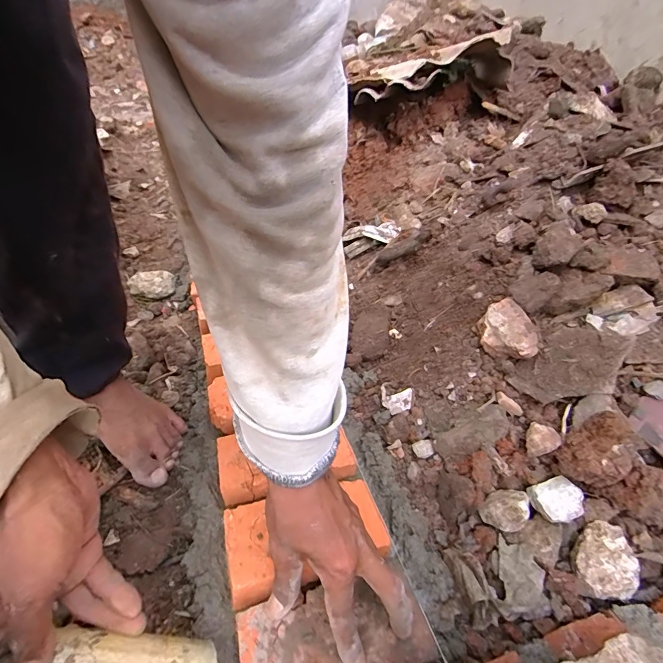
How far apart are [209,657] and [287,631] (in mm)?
62

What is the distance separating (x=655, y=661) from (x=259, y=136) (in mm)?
432

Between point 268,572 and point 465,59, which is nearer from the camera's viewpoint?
point 268,572

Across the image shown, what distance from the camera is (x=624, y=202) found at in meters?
0.56

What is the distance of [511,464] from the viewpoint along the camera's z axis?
0.45m

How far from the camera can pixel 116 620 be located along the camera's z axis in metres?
0.29

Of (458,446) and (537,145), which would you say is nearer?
(458,446)

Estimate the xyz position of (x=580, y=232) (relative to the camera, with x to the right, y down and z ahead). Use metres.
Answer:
(0.358, -0.142, 0.562)

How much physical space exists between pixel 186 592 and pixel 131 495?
0.439 feet

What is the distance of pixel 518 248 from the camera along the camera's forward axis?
0.56 m

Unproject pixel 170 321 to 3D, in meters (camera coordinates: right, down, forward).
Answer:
(-0.324, -0.021, 0.784)

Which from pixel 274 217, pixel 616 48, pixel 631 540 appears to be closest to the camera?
pixel 274 217

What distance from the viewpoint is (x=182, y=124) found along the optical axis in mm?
194

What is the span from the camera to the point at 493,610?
0.37 metres

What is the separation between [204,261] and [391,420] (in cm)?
35.6

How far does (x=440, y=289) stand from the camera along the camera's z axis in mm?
625

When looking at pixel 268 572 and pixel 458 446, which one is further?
pixel 458 446

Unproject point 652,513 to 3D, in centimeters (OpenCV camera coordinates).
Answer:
(34.6, 19.5, 42.0)

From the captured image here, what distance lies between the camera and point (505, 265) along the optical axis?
1.844ft

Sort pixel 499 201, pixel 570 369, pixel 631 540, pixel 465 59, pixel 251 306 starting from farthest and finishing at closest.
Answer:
pixel 465 59 → pixel 499 201 → pixel 570 369 → pixel 631 540 → pixel 251 306

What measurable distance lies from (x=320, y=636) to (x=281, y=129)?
0.37 m

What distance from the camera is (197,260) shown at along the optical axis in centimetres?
24.8

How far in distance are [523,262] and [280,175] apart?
1.513 ft
